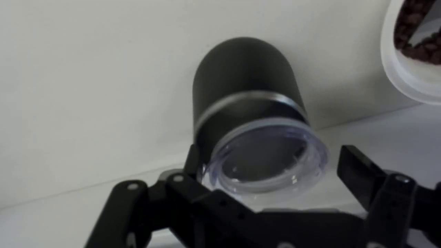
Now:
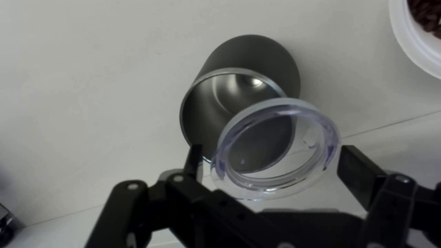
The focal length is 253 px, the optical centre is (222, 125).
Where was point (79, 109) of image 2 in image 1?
[17, 95]
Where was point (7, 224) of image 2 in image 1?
out of view
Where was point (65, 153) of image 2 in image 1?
out of view
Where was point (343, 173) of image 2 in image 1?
on the gripper
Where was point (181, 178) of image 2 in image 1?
on the gripper
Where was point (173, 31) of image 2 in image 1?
[149, 17]
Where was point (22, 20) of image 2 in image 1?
out of view
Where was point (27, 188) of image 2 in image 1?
out of view
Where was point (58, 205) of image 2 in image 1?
out of view
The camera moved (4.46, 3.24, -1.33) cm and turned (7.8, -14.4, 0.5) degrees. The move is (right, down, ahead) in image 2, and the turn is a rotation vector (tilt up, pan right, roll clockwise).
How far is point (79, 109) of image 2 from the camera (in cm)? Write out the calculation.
Same point in image 1: (17, 95)
Lens distortion: small
With the camera's turn undone = (17, 95) rotated by (-7.8, 14.4, -0.5) degrees = (107, 133)
Shift in x = 107 - 79 = 28 px
Pixels from centre = 107 - 222 = -115 px
Depth = (focal length × move right - pixels from centre × move ahead) / shift = (253 × 4.46 - (-115) × (-1.33)) / 28 = (1128.38 - 152.95) / 28 = 975.43 / 28 = 34.8 cm
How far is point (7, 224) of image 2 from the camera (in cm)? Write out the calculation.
Same point in image 1: out of view, so can't triangulate
Depth by eye ≈ 53.9 cm
